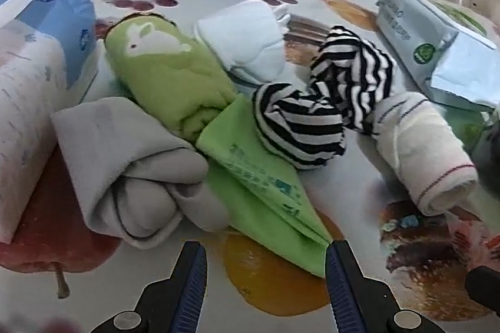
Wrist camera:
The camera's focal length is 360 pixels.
What's the biggest dimension of the green cloth at x=262, y=192?
8.4 cm
Find the depth of the green cloth at x=262, y=192.
16.7 cm
